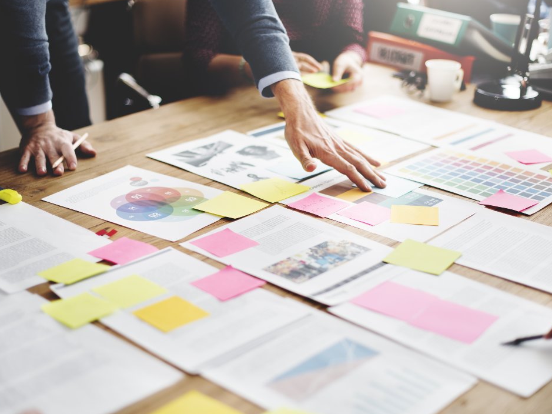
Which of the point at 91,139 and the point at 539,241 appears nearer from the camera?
the point at 539,241

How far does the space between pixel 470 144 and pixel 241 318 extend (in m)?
0.93

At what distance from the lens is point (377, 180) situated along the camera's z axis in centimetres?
139

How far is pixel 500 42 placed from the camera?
82.3 inches

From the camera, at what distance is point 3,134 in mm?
2718

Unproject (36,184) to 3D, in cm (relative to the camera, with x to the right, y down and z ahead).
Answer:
(-52, -5, 139)

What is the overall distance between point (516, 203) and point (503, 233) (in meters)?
0.14

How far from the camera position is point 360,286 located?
1014mm

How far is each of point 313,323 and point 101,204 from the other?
0.58 metres

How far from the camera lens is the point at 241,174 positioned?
1.44 m

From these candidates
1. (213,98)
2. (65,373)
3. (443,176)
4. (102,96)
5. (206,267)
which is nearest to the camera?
(65,373)

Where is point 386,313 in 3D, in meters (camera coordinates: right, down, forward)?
(0.16, 0.16, 0.94)

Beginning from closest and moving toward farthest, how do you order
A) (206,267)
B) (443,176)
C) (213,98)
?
(206,267)
(443,176)
(213,98)

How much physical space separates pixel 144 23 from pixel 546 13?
1.90m

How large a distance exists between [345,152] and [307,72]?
0.70 metres

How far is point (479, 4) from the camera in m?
2.59

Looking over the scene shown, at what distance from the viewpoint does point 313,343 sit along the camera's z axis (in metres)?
0.88

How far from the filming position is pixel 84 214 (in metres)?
1.26

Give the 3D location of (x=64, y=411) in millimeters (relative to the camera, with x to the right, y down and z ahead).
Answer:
(-248, 239, 756)

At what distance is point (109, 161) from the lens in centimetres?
151

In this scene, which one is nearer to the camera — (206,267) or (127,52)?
(206,267)

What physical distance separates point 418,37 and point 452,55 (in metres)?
0.15

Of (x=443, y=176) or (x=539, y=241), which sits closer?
(x=539, y=241)
